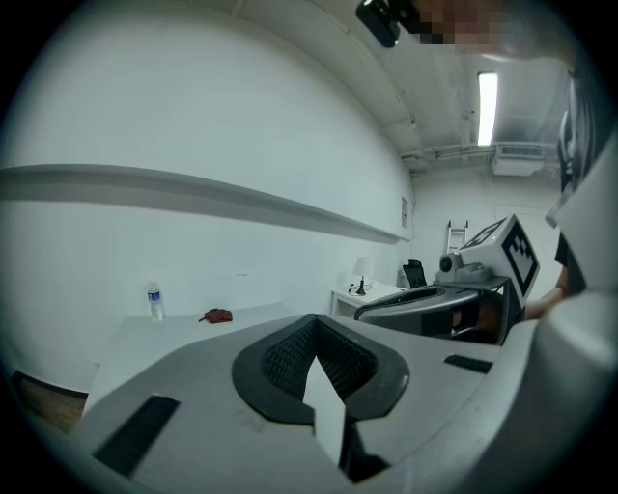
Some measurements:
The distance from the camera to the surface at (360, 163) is 125.0 centimeters.
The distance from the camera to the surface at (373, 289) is 139.1 centimeters.
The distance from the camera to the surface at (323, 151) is 91.6 centimeters.
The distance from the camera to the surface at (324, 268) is 121.5 centimeters.
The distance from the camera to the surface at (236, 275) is 74.8 centimeters.
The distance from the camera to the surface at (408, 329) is 8.8 centimeters.
